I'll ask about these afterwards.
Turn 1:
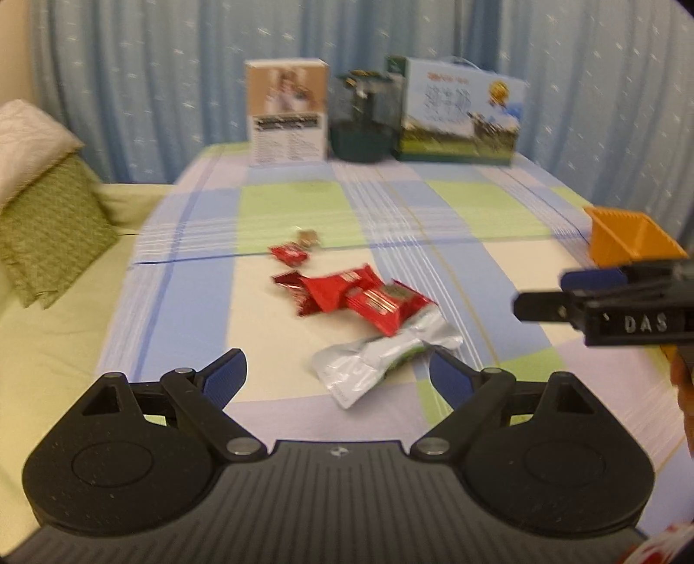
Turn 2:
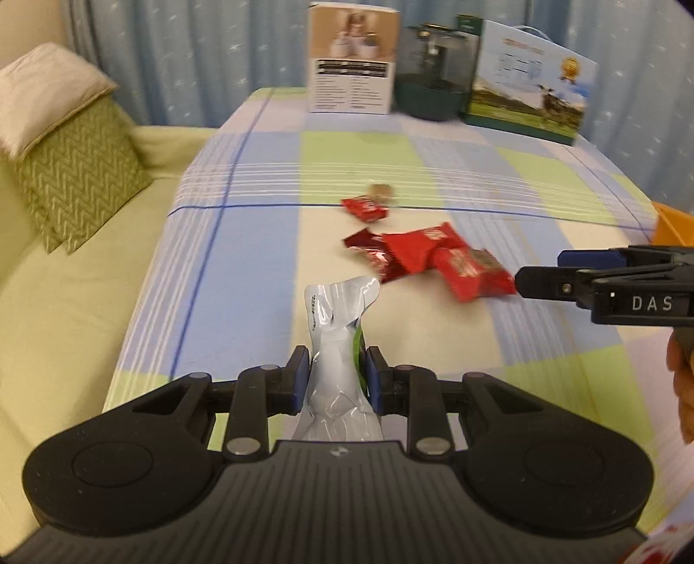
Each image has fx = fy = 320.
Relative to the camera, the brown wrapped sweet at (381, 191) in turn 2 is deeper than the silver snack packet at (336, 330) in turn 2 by 165 millimetres.
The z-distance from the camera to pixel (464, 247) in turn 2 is 241 millimetres.
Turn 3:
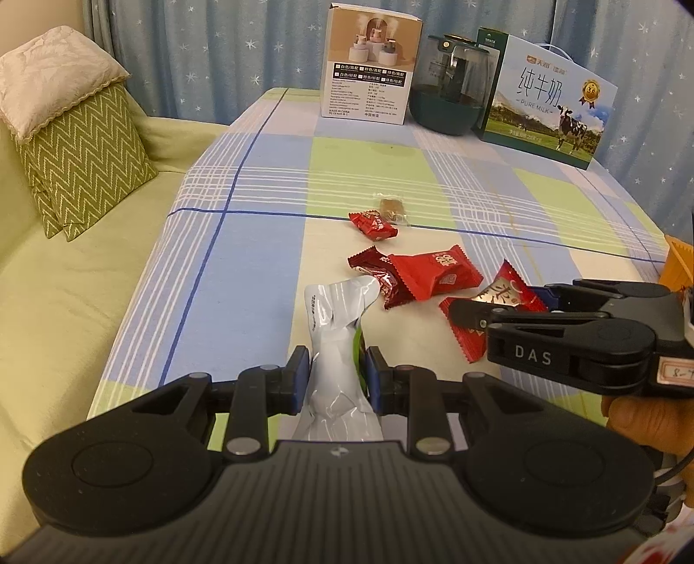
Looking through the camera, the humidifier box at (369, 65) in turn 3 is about 407 millimetres away.
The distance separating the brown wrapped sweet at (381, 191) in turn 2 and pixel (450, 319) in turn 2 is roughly 150 millimetres.
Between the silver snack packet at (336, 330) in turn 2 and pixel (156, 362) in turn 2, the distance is 132 millimetres.
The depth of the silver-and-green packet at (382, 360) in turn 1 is 219 millimetres.
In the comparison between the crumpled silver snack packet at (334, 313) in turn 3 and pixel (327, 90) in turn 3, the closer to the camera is the crumpled silver snack packet at (334, 313) in turn 3.
